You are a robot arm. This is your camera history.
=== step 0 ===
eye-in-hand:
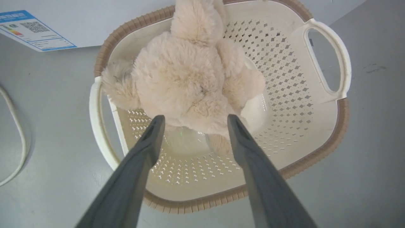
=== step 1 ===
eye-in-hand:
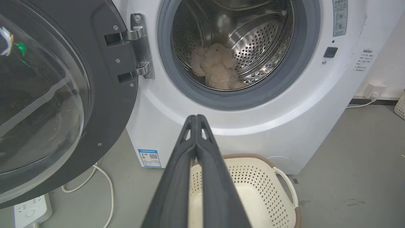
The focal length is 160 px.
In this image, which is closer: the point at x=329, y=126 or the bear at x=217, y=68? The nearer one is the point at x=329, y=126.
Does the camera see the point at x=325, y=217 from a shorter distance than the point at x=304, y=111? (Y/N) N.
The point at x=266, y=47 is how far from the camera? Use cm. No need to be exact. Roughly 69 cm.
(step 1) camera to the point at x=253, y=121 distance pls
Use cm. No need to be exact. The camera is 45 cm from the point at x=253, y=121.
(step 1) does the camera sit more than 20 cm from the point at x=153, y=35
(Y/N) Y.
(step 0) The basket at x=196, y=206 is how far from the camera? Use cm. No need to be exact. Depth: 16 cm.
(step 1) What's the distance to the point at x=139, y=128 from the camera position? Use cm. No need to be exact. Depth: 47 cm.
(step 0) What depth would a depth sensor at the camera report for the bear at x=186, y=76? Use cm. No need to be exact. About 15 cm.
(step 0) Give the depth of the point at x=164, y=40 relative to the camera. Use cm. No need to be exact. I'd estimate 16 cm.
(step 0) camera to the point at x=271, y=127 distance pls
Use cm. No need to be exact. I'd estimate 31 cm.
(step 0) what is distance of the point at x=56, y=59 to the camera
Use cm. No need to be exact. Roughly 33 cm from the viewpoint.
